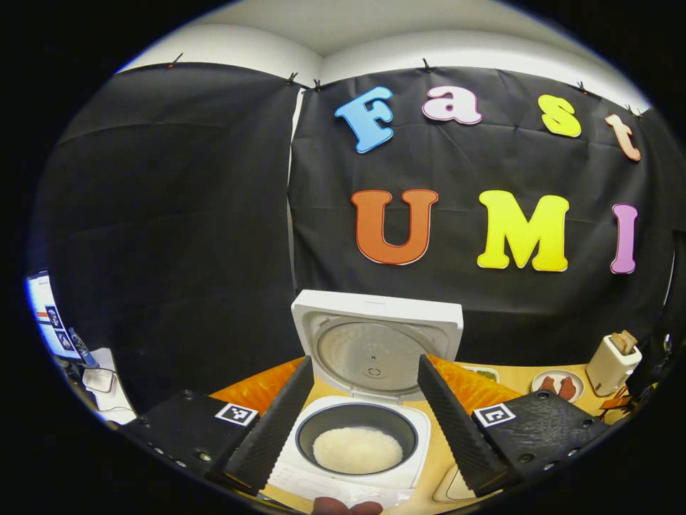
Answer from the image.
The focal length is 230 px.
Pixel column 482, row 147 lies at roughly 58.6 cm from the camera.
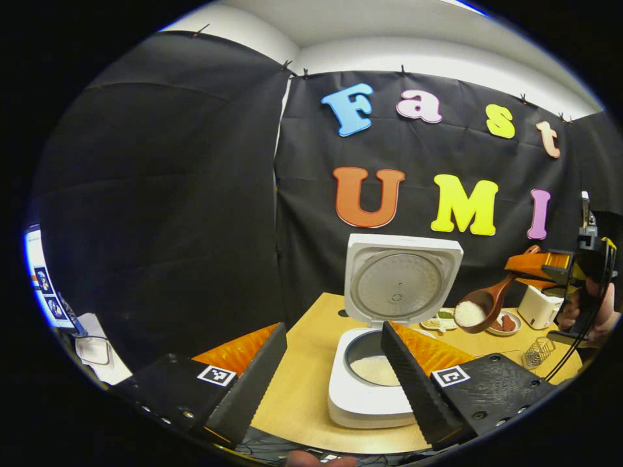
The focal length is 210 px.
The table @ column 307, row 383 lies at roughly 36.9 cm from the camera.
